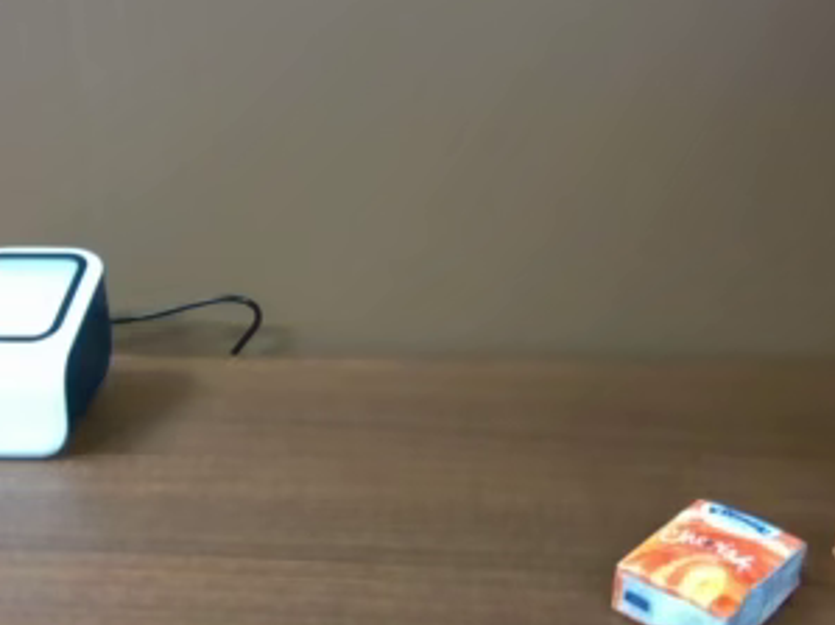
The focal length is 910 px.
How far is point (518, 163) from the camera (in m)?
0.587
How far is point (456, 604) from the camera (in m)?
0.399
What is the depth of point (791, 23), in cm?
54.6
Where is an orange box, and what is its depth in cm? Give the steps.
Position in the image: (707, 576)
Opposite edges: (644, 543), (774, 608)
Apparent size = √((774 − 644)² + (608 − 543)²) = 145 px
Actual size ≈ 5.8 cm
Depth = focal length × actual size ÷ apparent size = 910 × 5.8 ÷ 145 = 36.4 cm
